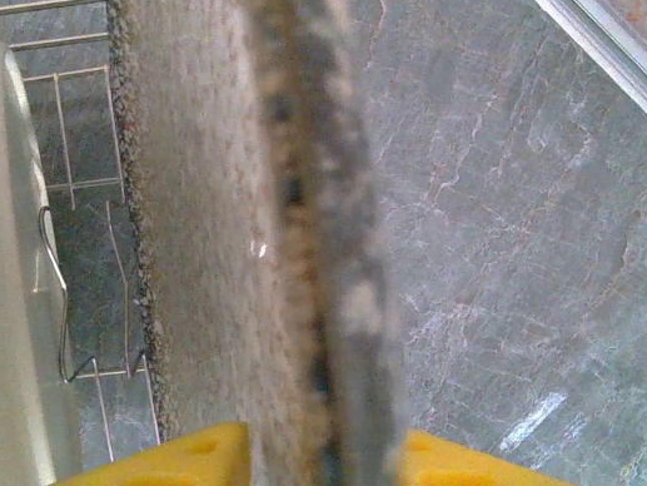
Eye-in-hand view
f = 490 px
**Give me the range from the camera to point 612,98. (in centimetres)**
The camera is 29.4cm from point 612,98.

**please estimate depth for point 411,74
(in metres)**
It's 0.293m away.

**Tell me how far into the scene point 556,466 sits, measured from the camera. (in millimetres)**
Maybe 302mm.

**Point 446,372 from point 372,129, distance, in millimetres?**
~154mm

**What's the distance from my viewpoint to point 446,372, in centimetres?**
Around 30.0cm.

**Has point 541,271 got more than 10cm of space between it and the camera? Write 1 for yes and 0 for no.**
1

